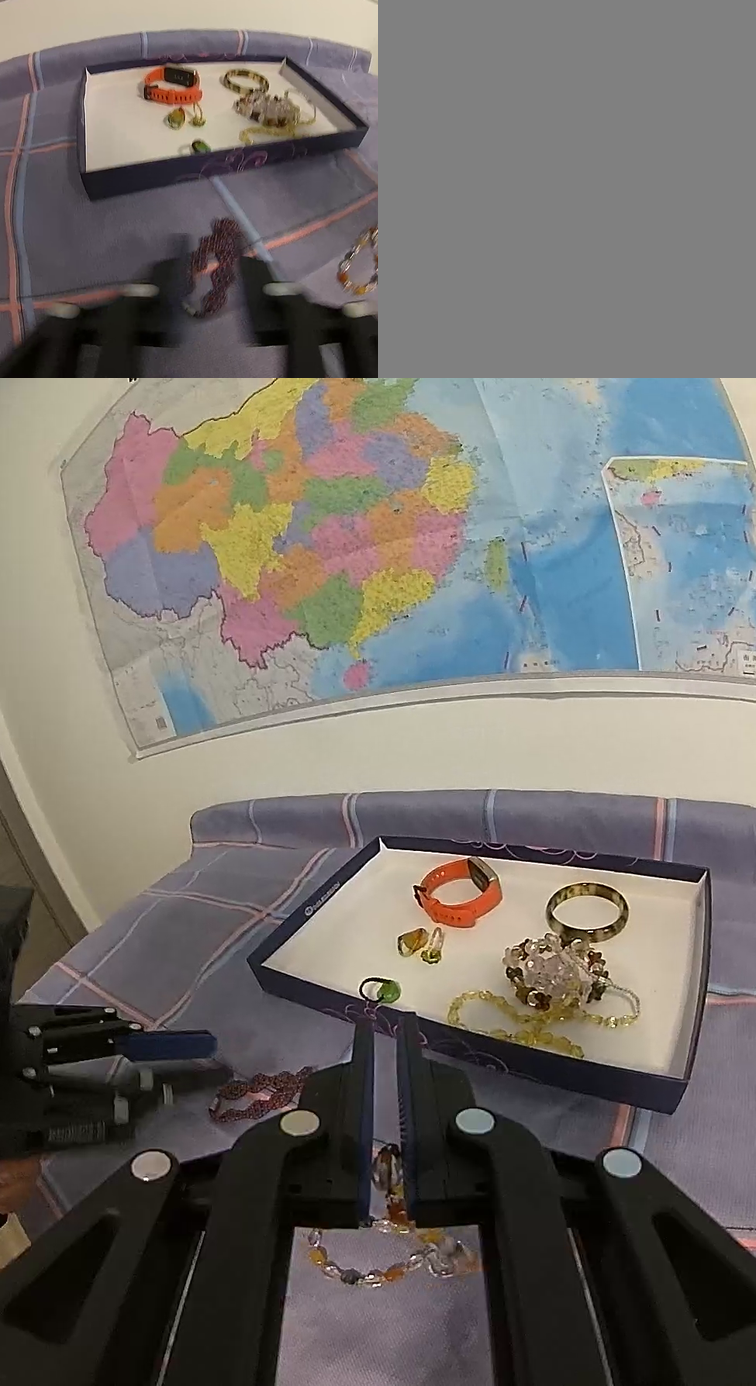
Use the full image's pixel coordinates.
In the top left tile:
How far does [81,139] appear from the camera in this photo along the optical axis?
0.638ft

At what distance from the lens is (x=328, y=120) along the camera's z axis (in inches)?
11.51

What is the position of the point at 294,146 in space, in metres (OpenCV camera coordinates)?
(0.094, -0.038, 0.217)

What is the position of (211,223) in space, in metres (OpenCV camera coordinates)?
(0.016, 0.025, 0.186)

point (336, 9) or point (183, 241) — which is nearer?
point (183, 241)

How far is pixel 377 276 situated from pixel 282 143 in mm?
140

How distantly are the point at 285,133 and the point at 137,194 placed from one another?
0.168 m

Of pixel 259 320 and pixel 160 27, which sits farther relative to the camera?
pixel 160 27

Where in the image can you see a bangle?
(245, 79)

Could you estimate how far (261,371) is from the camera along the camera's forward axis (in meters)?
0.119

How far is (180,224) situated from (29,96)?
26.1 centimetres

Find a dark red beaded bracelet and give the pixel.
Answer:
[222,267]

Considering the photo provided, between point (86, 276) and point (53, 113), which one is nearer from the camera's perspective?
point (86, 276)

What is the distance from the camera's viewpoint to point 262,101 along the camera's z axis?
0.916 ft

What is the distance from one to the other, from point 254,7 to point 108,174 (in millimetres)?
395

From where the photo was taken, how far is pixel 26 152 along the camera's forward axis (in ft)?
0.711

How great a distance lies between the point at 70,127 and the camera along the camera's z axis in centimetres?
24.5

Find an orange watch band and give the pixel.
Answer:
(171, 88)

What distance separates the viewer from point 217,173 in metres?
0.213

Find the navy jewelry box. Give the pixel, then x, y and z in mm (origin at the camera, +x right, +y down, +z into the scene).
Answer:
[333,147], at (152, -43, 240)

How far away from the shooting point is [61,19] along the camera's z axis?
28.0cm
